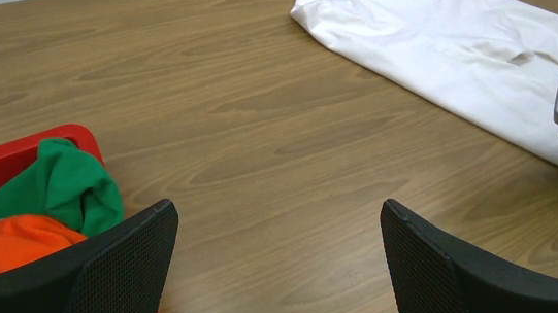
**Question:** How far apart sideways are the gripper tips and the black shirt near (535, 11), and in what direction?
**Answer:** This image doesn't seem to have a black shirt in it.

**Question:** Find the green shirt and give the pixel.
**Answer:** (69, 184)

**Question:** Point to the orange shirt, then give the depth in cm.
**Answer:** (12, 241), 27.0 cm

